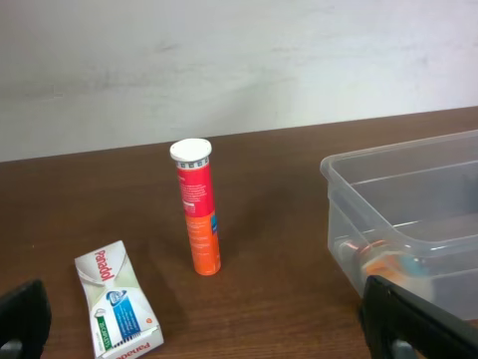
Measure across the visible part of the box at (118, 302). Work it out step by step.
Actual size: about 4.5 cm
Edge pixels: (89, 314), (143, 293)
Size in the image = sqrt((143 - 89)^2 + (314 - 293)^2) = 58 px
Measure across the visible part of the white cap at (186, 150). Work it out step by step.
Actual size: about 3.3 cm
Edge pixels: (170, 150), (210, 150)
Size in the image = 210 - 170 = 40 px
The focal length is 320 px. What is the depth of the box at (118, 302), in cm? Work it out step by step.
Depth = focal length * actual size / size in the image = 320 * 4.5 / 58 = 24.8 cm
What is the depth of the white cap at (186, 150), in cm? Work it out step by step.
Depth = focal length * actual size / size in the image = 320 * 3.3 / 40 = 26.4 cm
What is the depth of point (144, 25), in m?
0.537
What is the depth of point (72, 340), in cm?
27.9
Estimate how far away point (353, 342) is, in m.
0.252
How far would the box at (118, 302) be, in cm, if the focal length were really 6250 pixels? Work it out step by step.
Depth = focal length * actual size / size in the image = 6250 * 4.5 / 58 = 484.9 cm
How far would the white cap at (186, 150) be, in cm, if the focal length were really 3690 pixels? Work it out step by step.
Depth = focal length * actual size / size in the image = 3690 * 3.3 / 40 = 304.4 cm
